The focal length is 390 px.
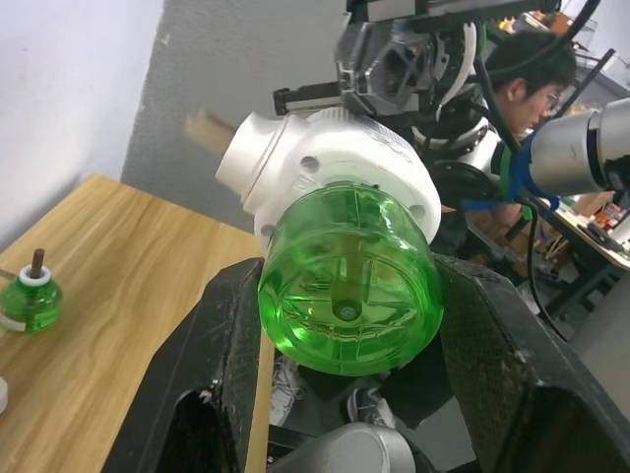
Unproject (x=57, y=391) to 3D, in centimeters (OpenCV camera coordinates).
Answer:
(-19.4, 12.0, 29.5)

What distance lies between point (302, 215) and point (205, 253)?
0.428 meters

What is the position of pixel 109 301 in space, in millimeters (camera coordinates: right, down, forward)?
(-198, 65, 380)

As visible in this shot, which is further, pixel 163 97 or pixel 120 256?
pixel 163 97

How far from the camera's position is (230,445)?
0.061m

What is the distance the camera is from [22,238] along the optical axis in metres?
0.391

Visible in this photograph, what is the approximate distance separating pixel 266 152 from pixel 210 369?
0.249 feet

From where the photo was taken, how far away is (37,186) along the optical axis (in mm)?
415

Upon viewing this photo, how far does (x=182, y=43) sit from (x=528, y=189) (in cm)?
56.5

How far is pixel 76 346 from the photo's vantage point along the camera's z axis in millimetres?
330

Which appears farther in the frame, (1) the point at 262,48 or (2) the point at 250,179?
(1) the point at 262,48

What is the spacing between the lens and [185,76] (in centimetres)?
65.1

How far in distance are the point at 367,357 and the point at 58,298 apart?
33.5 centimetres

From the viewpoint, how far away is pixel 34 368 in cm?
30.1

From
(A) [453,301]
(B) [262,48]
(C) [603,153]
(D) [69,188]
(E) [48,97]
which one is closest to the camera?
(A) [453,301]

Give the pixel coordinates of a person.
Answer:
(527, 74)

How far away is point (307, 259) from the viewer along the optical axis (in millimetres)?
87

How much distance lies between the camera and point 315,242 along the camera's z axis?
86 millimetres
